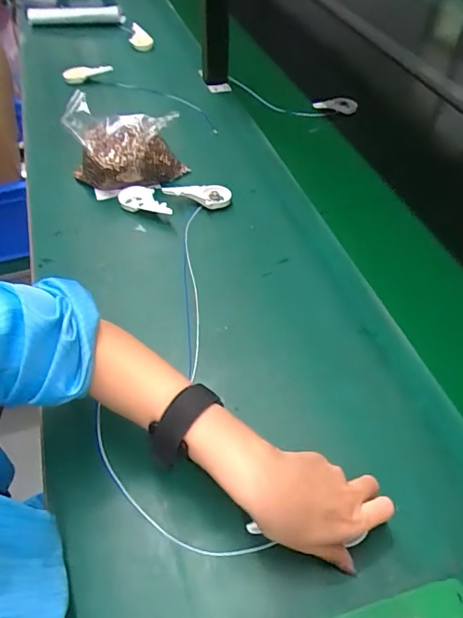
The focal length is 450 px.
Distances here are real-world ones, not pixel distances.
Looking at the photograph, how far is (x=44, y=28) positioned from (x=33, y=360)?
125.3 centimetres

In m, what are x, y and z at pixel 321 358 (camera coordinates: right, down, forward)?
(0.095, 0.052, 0.479)

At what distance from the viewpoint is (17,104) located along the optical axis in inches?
41.69

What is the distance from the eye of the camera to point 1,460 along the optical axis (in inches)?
12.27

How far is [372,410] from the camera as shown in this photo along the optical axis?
1.464 ft

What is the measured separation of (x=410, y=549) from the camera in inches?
14.43

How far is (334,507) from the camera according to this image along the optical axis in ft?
1.05

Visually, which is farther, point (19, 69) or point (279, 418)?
point (19, 69)

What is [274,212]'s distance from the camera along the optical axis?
649mm

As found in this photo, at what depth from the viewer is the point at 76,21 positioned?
1.17 m

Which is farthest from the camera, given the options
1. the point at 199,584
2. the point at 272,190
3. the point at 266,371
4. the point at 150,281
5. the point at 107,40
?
the point at 107,40

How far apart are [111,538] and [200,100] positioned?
824 millimetres

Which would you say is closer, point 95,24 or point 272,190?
point 272,190

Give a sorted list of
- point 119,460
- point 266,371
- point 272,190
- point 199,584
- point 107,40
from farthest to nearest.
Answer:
point 107,40, point 272,190, point 266,371, point 119,460, point 199,584

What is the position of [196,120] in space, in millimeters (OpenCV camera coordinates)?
(-64, -350, 841)

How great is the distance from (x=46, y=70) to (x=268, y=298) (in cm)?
93.2

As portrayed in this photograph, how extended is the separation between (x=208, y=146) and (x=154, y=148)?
130mm

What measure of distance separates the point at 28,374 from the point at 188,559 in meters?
0.19

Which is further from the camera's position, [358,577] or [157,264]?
[157,264]

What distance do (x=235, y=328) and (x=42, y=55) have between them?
3.364 feet

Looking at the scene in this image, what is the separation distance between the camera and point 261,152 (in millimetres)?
759

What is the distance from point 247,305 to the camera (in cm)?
52.3

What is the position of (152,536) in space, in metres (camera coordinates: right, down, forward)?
(-0.065, 0.185, 0.370)
